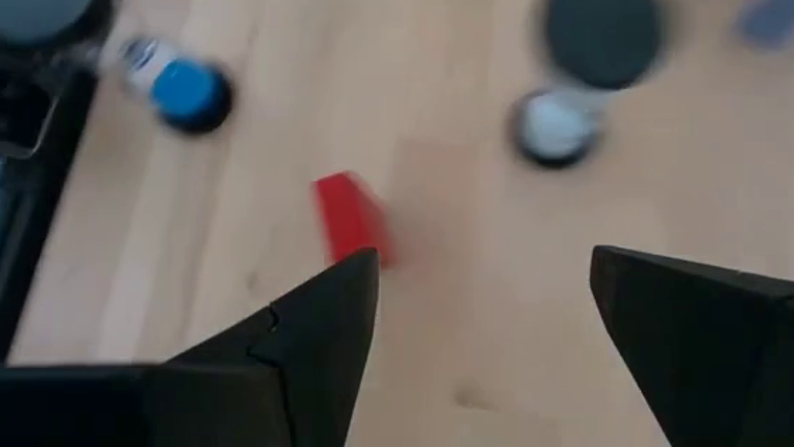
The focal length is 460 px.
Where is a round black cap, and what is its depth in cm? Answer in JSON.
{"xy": [605, 14], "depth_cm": 15.2}
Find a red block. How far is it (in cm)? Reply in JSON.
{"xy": [353, 215], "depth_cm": 18.2}
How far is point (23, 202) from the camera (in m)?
0.25
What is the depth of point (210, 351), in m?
0.06
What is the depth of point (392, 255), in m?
0.24
